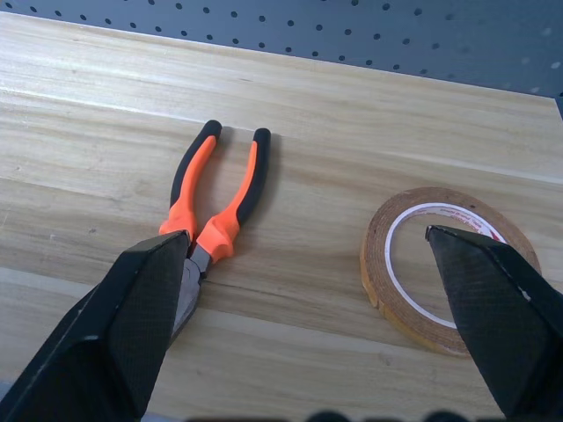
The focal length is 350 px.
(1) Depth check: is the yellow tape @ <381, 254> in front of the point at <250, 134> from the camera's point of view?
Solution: Yes.
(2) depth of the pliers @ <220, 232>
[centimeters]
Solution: 18.6
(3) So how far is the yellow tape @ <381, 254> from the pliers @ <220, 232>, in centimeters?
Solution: 8.7
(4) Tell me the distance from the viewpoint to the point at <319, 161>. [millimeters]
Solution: 234
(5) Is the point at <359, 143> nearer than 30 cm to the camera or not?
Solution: Yes.
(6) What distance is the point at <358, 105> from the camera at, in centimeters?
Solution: 26.8
